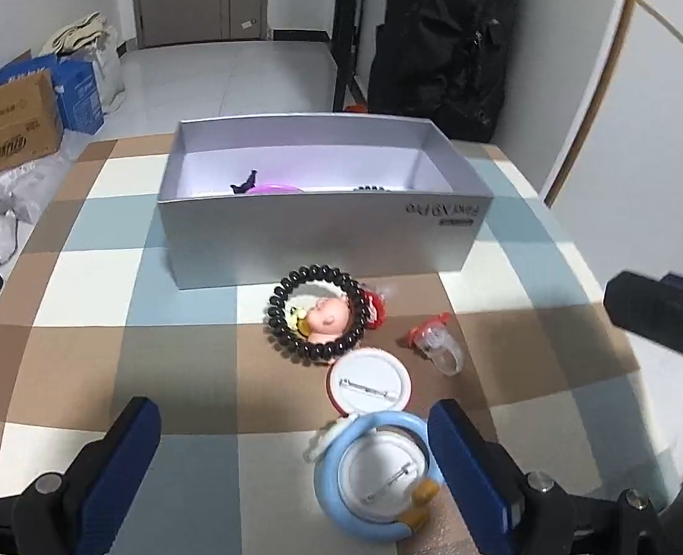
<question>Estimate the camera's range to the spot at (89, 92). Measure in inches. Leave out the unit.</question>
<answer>40.0</answer>
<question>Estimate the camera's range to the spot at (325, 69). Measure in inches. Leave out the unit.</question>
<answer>69.8</answer>
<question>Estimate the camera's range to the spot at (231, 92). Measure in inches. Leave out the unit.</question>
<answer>56.3</answer>
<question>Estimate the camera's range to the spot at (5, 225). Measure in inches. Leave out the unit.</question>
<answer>27.9</answer>
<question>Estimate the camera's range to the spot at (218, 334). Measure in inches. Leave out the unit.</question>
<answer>7.6</answer>
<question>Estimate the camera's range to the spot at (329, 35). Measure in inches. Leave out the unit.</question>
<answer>84.3</answer>
